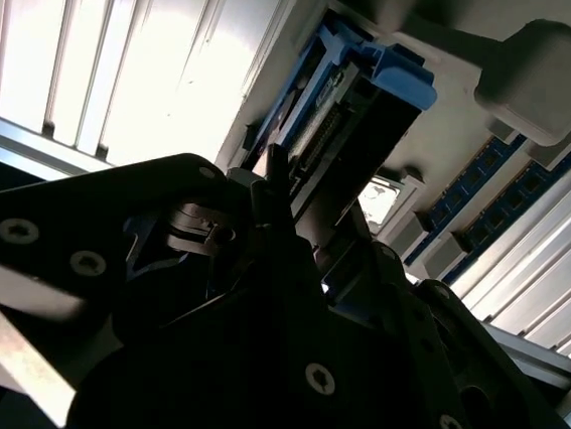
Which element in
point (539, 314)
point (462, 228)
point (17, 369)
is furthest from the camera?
point (539, 314)

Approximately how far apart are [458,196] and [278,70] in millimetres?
149

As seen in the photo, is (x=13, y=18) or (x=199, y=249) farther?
(x=13, y=18)

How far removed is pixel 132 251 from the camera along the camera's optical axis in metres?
0.09

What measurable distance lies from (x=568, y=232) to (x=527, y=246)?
0.03 meters

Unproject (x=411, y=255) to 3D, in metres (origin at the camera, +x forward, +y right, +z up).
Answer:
(0.297, 0.092, -0.030)

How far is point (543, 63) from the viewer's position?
116 mm

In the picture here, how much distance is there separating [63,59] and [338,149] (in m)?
0.22

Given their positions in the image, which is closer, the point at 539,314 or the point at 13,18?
the point at 13,18

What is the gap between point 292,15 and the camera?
0.24 m

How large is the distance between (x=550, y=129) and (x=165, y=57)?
0.22 metres

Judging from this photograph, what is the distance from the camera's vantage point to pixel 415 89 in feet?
0.37

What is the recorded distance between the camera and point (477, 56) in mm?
139

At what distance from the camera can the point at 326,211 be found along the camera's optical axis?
0.13 metres

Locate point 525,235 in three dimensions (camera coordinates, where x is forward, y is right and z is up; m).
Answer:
(0.321, 0.190, -0.016)

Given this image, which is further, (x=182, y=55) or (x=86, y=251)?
(x=182, y=55)

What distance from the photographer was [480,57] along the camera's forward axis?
136mm

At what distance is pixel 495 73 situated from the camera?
0.412 feet

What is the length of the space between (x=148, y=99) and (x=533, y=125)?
0.23 m

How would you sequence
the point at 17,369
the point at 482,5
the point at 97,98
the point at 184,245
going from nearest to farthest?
the point at 17,369 < the point at 184,245 < the point at 482,5 < the point at 97,98

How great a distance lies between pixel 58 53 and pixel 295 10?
0.16m

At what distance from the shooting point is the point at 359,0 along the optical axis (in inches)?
9.13

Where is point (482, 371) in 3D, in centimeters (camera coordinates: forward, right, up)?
(10.4, 5.1, -4.0)
